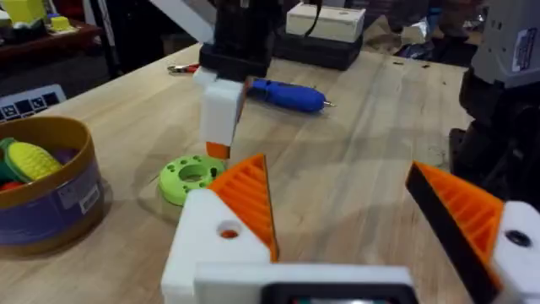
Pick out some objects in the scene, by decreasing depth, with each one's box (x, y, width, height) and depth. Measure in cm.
yellow block: [51, 16, 20, 15], 139.1 cm
white cardboard box: [286, 3, 79, 39], 77.8 cm
black case: [273, 27, 90, 44], 77.8 cm
red pliers: [167, 63, 32, 12], 74.8 cm
blue electric screwdriver: [248, 79, 86, 34], 57.6 cm
green plastic ring: [159, 155, 66, 51], 42.5 cm
brown round container: [0, 117, 104, 139], 29.8 cm

